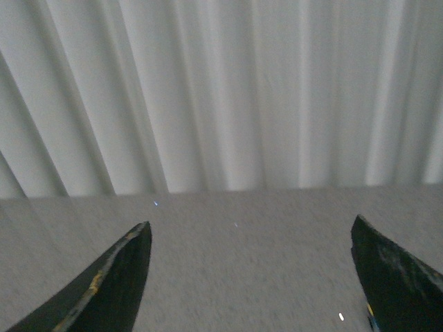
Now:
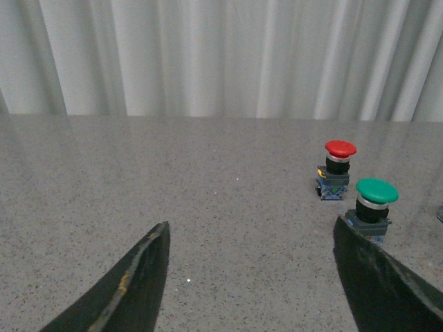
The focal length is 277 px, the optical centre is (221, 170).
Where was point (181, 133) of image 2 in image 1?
[219, 218]
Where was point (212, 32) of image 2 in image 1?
[244, 109]
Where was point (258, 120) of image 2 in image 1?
[301, 190]
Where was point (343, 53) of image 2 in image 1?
[395, 114]
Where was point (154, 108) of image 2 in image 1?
[193, 182]
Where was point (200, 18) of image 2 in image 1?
[230, 98]
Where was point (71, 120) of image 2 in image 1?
[119, 202]
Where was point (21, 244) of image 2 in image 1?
out of view
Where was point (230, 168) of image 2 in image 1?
[269, 276]
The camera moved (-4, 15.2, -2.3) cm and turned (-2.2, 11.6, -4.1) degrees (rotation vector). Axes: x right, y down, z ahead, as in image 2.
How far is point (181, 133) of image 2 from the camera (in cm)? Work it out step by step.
Same point in image 1: (219, 218)
Lens distortion: small
Corrected for the turn = (219, 218) rotated by (2.2, -11.6, 4.1) degrees = (159, 206)
Disparity in y = 206 − 133 = 73 px
Pixels from centre = 206 − 170 = 36 px
Depth = (focal length × move down − pixels from centre × move ahead) ÷ disparity = (277 × 15.2 − 36 × (-2.3)) ÷ 73 = (4210.4 − (-82.8)) ÷ 73 = 4293.2 ÷ 73 = 58.8 cm
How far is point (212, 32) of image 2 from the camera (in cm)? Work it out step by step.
Same point in image 1: (244, 109)
Lens distortion: small
Corrected for the turn = (244, 109) rotated by (2.2, -11.6, 4.1) degrees = (192, 97)
Disparity in y = 97 − 32 = 65 px
Pixels from centre = 97 − 170 = -73 px
Depth = (focal length × move down − pixels from centre × move ahead) ÷ disparity = (277 × 15.2 − (-73) × (-2.3)) ÷ 65 = (4210.4 − 167.9) ÷ 65 = 4042.5 ÷ 65 = 62.2 cm
